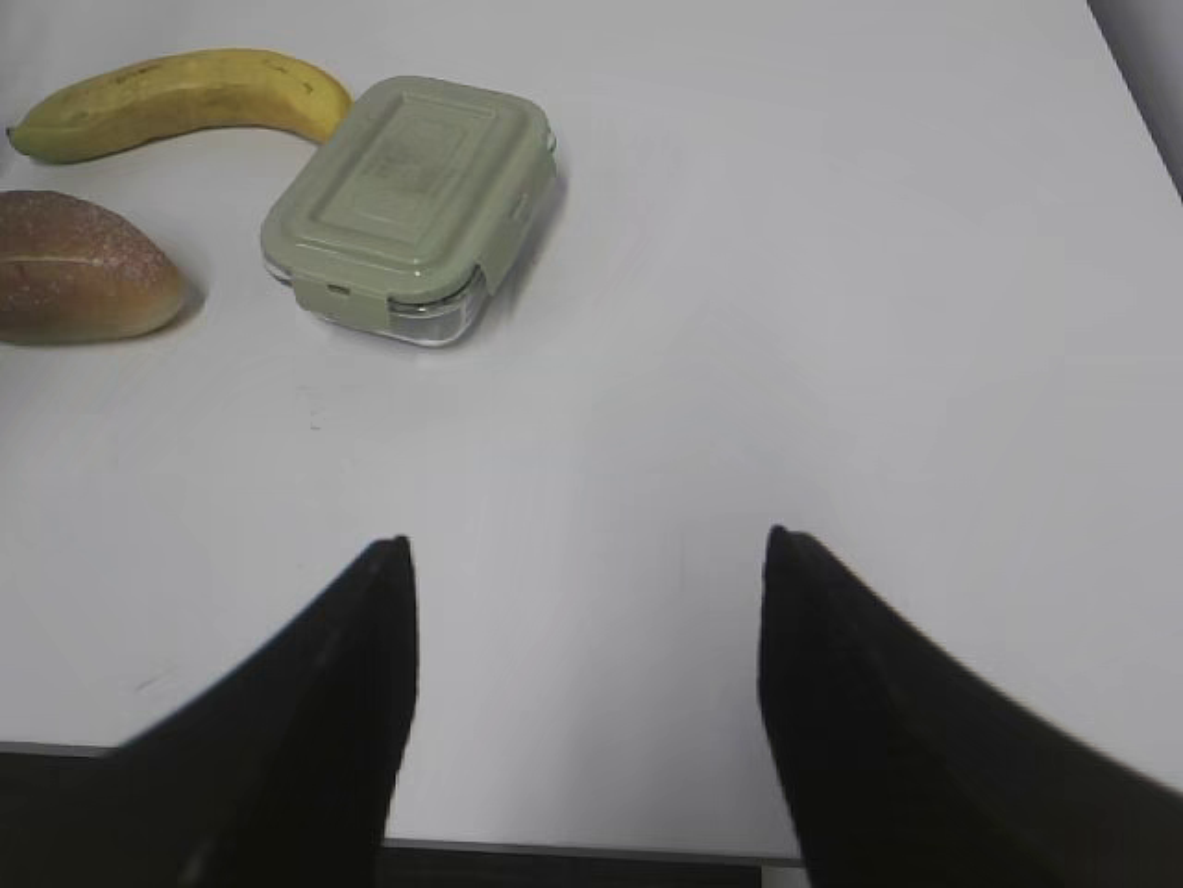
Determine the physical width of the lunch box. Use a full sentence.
The real width of the lunch box is roughly 4.3 inches.

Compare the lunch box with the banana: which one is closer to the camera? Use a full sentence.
The nearer to the camera, of the lunch box and the banana, is the lunch box.

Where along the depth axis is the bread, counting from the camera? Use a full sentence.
The z-distance from the camera to the bread is 15.7 inches.

